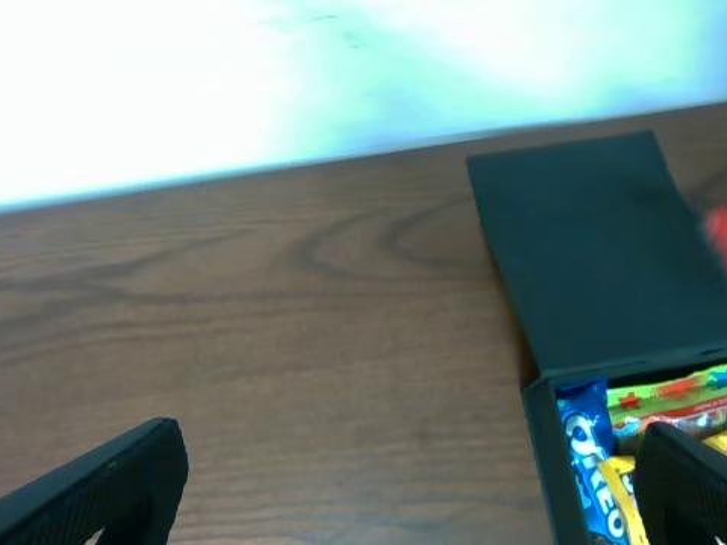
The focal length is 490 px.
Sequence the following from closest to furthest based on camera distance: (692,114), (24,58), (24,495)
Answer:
(24,495)
(24,58)
(692,114)

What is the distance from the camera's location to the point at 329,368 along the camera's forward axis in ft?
1.439

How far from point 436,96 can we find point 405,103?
1.28 inches

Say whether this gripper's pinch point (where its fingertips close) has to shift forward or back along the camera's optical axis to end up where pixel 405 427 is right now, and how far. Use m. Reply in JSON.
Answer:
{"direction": "forward", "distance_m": 0.318}

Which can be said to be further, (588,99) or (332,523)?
(588,99)

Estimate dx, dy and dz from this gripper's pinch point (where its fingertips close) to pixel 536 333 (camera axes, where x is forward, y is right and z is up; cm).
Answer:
(26.9, 12.5, -1.3)

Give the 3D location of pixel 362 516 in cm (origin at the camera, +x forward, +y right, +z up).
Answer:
(39.3, 0.0, -19.5)

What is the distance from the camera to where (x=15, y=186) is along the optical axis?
1.790ft

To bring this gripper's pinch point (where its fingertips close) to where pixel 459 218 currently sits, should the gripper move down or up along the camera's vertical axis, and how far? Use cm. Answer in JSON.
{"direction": "up", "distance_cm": 8.7}

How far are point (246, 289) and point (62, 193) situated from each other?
25.3 cm

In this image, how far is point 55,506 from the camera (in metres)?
0.066

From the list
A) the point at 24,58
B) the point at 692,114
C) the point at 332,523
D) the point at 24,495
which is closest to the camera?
the point at 24,495

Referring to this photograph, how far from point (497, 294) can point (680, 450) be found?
37.7cm

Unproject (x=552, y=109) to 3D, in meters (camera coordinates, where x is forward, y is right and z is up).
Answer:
(0.510, 0.202, 0.174)

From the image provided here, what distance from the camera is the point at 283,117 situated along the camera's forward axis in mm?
494

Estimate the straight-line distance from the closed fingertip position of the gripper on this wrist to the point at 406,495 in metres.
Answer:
0.334

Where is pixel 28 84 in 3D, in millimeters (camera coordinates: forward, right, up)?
(442, -285, 161)

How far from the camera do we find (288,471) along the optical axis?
0.411 meters

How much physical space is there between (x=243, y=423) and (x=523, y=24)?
42.4 cm

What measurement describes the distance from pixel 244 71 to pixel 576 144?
1.089 feet

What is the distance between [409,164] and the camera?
0.507 meters

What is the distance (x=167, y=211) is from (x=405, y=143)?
0.842 ft

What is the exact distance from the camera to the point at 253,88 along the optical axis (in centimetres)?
46.1

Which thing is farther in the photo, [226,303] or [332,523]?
[226,303]

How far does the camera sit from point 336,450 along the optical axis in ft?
1.354

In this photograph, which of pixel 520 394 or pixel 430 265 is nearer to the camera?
pixel 520 394

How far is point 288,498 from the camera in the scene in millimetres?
404
